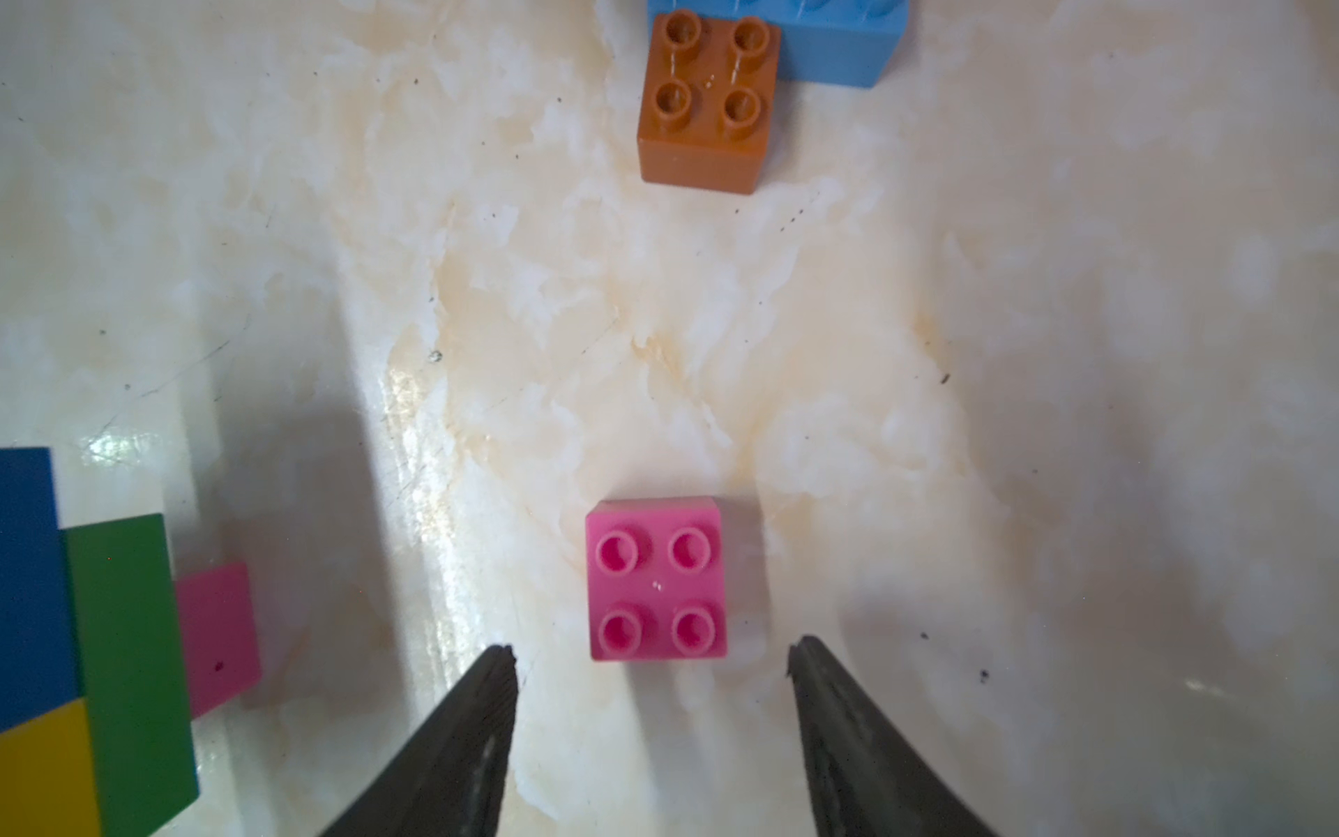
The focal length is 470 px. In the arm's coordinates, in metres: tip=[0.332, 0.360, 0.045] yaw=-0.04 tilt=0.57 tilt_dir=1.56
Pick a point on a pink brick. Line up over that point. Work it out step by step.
Pink brick: at (656, 580)
Spot straight below the gripper: (659, 649)
Error right in the picture ≈ -0.001 m
Error up in the picture ≈ 0.014 m
Picture right, in the arm's axes = (cos(yaw), sin(yaw)) = (cos(-0.04), sin(-0.04)) = (0.999, -0.040)
Picture up, in the arm's axes = (-sin(yaw), cos(yaw)) = (0.040, 0.999)
Move = error right × picture right + error up × picture up = -0.001 × (0.999, -0.040) + 0.014 × (0.040, 0.999) = (0.000, 0.014) m
Goal = tip + move = (0.332, 0.360) + (0.000, 0.014) = (0.332, 0.374) m
Length of the move = √(0.000² + 0.014²) = 0.014 m
Lined up before moving (within 0.02 m)? 0.014 < 0.02, so yes
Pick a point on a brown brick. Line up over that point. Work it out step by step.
Brown brick: at (710, 102)
Spot straight below the gripper: (659, 649)
Error right in the picture ≈ 0.011 m
Error up in the picture ≈ 0.123 m
Picture right, in the arm's axes = (cos(yaw), sin(yaw)) = (cos(-0.04), sin(-0.04)) = (0.999, -0.040)
Picture up, in the arm's axes = (-sin(yaw), cos(yaw)) = (0.040, 0.999)
Move = error right × picture right + error up × picture up = 0.011 × (0.999, -0.040) + 0.123 × (0.040, 0.999) = (0.016, 0.122) m
Goal = tip + move = (0.332, 0.360) + (0.016, 0.122) = (0.348, 0.482) m
Length of the move = √(0.016² + 0.122²) = 0.123 m
Lined up before moving (within 0.02 m)? 0.123 ≥ 0.02, so no
